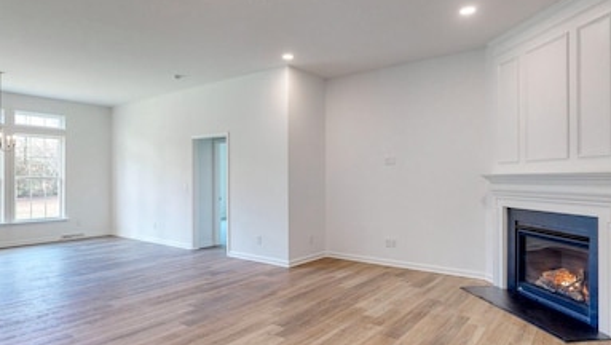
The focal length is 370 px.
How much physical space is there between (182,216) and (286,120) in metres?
2.95

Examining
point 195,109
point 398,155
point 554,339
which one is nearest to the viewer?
point 554,339

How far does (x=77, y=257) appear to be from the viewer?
5984 mm

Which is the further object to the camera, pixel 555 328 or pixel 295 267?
pixel 295 267

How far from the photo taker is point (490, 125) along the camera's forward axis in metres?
4.39

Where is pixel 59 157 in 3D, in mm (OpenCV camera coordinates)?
(-5048, -311, 7697)

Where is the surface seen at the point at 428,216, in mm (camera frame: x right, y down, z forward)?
(1635, 584, 4958)

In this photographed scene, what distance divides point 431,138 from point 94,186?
705cm

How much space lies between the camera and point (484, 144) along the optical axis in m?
4.50

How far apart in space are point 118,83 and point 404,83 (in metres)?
4.63

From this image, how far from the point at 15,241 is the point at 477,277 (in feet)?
26.1

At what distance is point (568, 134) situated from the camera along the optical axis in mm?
3309

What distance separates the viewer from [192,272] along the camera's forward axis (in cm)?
504

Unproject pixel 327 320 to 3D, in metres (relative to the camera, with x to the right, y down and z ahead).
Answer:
(0.20, 1.31, 3.30)

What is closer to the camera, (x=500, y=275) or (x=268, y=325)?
(x=268, y=325)

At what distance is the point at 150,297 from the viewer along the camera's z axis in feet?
13.0

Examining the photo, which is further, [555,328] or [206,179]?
[206,179]

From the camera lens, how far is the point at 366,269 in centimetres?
511

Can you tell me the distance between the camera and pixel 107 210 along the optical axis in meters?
8.34

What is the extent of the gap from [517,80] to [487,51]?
726mm

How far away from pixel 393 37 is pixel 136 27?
2778 millimetres

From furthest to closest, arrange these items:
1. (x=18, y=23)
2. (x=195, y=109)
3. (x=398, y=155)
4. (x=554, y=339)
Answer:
(x=195, y=109) → (x=398, y=155) → (x=18, y=23) → (x=554, y=339)

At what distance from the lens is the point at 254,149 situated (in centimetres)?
568
